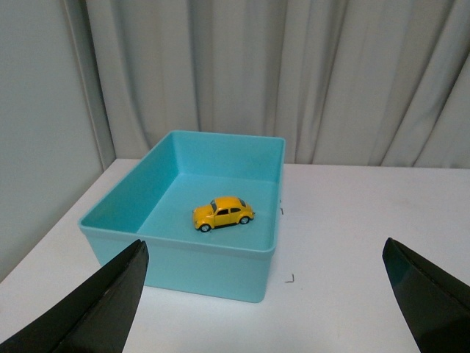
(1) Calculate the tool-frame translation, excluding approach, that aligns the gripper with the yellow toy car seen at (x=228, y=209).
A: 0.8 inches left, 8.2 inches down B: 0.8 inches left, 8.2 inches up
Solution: A
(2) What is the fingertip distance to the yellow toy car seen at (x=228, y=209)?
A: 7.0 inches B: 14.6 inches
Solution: B
